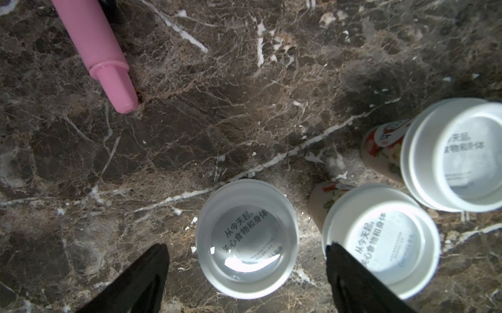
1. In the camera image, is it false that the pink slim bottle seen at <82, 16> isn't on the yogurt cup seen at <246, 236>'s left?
Yes
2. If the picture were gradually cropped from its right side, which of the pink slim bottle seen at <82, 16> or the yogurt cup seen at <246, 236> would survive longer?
The pink slim bottle
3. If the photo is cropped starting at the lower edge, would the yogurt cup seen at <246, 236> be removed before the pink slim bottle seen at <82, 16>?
Yes
